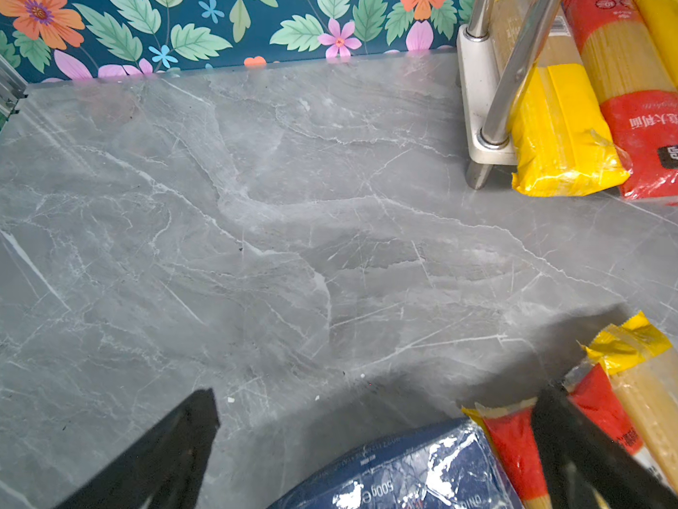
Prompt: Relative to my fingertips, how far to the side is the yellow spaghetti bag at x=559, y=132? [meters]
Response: 0.151 m right.

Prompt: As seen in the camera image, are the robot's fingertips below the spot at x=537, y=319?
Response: Yes.

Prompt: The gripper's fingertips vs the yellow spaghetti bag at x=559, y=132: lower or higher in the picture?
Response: Lower.

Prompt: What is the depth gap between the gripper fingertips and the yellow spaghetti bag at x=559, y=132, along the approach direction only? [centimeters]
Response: 21.4 cm.

